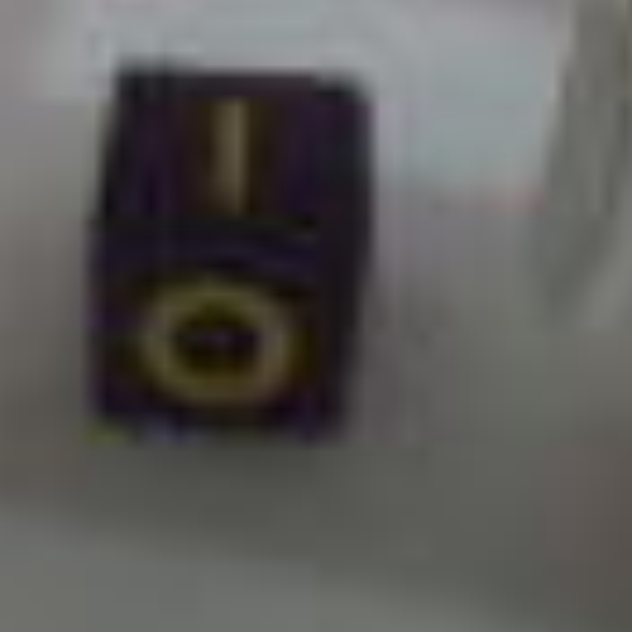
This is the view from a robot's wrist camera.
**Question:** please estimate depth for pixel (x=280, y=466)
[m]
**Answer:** Somewhere near 0.199 m.

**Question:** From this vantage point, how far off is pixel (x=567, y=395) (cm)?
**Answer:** It's 21.3 cm away.

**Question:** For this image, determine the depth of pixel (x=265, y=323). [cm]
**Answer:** It's about 18.5 cm away.

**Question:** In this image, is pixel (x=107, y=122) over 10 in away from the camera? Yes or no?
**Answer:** no

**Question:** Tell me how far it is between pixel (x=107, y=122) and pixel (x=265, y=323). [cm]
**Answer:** They're about 3.2 cm apart.

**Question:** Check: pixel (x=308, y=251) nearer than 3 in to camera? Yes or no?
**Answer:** no

